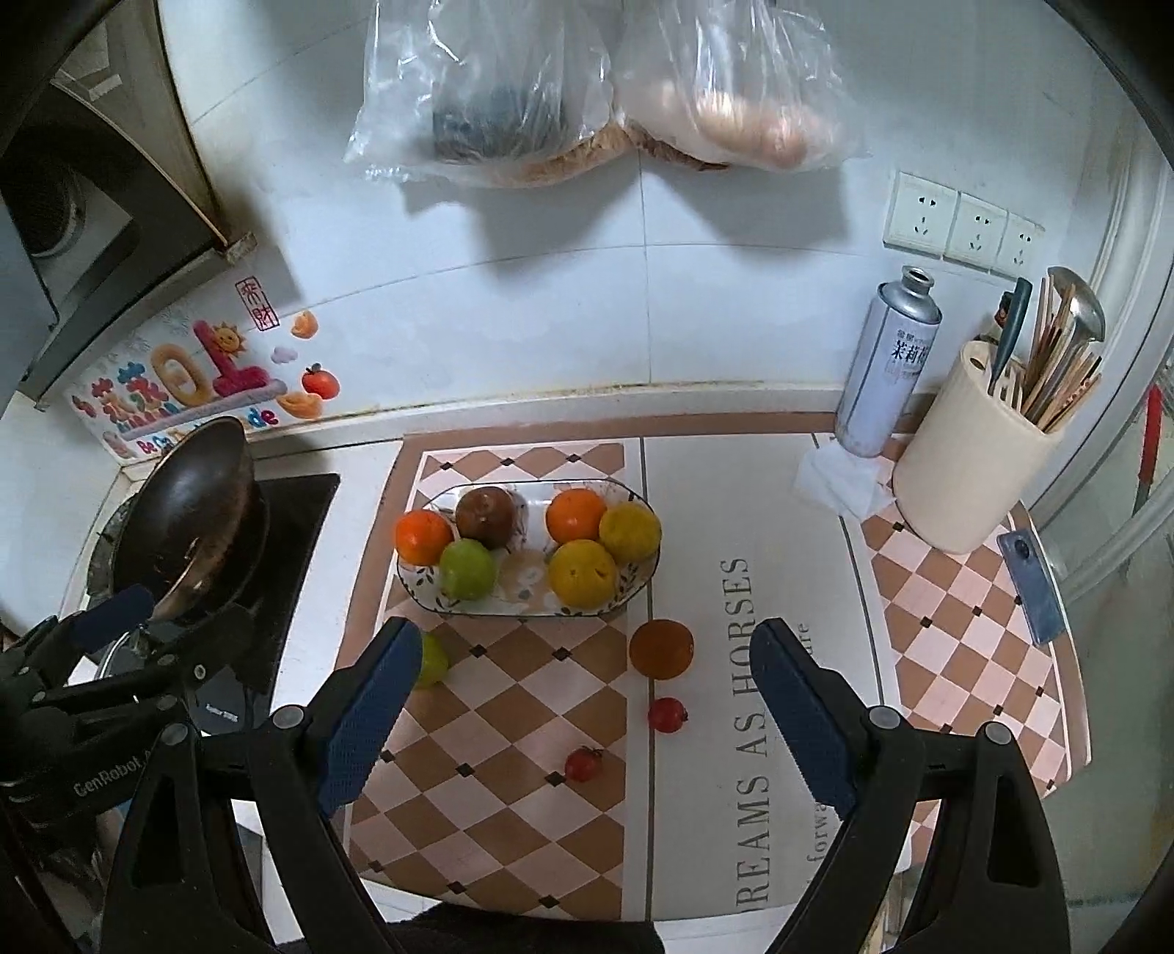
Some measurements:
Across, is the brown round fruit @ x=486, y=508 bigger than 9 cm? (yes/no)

no

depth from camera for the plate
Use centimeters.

44.8

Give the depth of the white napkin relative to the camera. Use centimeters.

47.8

